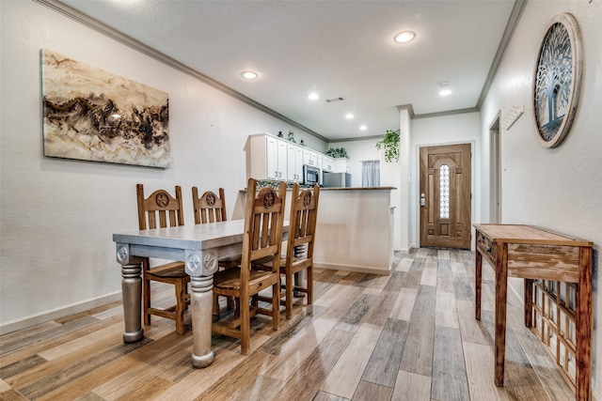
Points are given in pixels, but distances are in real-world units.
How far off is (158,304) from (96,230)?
2.83ft

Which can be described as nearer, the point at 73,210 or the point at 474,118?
the point at 73,210

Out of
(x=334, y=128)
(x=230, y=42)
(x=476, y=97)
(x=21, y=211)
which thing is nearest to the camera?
(x=21, y=211)

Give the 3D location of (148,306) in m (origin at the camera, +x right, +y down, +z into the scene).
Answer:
(-1.15, 0.80, 2.20)

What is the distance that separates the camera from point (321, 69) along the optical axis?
353 cm

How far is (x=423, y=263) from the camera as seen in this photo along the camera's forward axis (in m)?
4.20

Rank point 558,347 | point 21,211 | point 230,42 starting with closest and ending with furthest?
point 558,347, point 21,211, point 230,42

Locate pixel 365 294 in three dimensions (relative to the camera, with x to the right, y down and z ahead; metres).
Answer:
(0.63, 0.92, 2.85)

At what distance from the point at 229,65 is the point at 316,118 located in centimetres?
262

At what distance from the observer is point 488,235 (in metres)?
1.64

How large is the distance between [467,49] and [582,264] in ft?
8.55

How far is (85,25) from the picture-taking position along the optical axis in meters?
2.51

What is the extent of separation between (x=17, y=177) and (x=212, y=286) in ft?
5.72

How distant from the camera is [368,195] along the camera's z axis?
3664 mm

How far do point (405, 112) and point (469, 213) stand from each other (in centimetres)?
214

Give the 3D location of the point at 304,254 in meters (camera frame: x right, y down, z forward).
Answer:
(0.03, 0.52, 2.84)

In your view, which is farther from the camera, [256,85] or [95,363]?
[256,85]

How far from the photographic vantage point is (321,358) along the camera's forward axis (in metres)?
1.72

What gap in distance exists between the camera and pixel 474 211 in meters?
5.11

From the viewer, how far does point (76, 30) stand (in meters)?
2.45

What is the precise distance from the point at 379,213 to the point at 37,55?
11.5 feet

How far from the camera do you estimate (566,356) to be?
1.48 metres

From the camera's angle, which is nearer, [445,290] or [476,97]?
[445,290]
